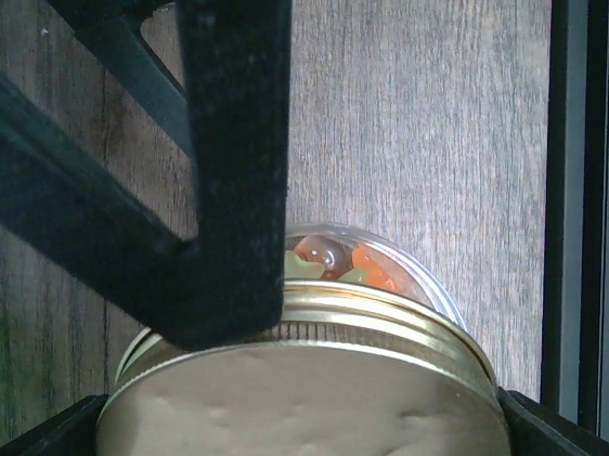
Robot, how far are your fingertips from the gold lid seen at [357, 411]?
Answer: 3 centimeters
